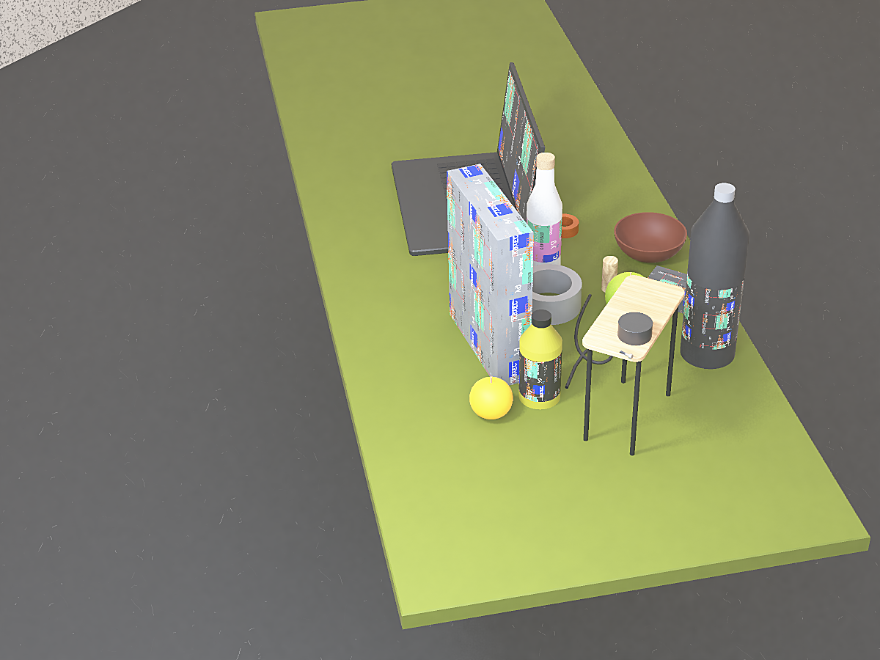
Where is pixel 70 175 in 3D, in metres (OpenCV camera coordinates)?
(-1.078, -0.451, 4.411)

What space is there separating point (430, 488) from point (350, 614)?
909 mm

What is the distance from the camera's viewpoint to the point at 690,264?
91.71 inches

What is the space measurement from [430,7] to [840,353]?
1289 mm

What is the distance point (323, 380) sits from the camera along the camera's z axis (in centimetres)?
362.8

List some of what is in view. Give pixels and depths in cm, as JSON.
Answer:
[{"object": "bottle", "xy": [540, 363], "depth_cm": 228.6}]

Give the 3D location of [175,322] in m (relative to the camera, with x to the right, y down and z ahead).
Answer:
(-0.670, -0.020, 3.829)

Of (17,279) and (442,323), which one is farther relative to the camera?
(17,279)

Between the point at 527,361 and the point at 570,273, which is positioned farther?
the point at 570,273

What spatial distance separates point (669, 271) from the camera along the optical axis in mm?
2579

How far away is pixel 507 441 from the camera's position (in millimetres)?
2283

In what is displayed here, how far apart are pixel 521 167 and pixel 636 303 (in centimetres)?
57.5

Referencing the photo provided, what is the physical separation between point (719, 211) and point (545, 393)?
0.381 metres

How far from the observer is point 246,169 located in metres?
4.419

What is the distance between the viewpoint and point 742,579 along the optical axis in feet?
10.120

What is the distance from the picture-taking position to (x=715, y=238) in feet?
7.448

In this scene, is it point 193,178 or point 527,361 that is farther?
point 193,178

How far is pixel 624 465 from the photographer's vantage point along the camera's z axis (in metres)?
2.235
